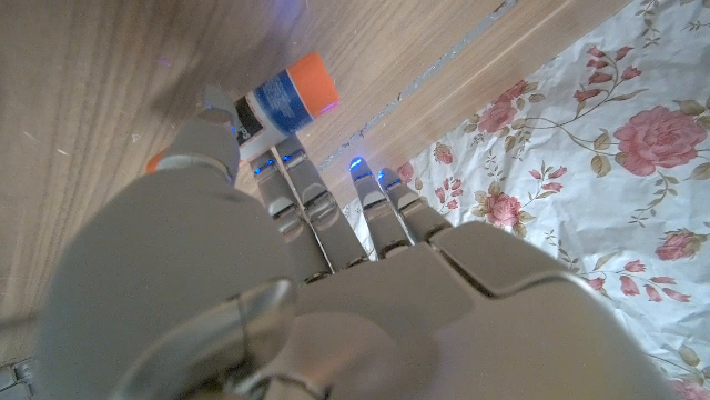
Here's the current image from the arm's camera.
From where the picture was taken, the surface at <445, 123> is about 44.1 centimeters away.
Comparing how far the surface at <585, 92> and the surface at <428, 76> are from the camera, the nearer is the surface at <428, 76>.
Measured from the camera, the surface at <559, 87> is 39.9 centimeters away.
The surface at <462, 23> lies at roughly 22.1 centimeters from the camera.
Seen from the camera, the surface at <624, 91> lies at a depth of 35.5 centimeters.
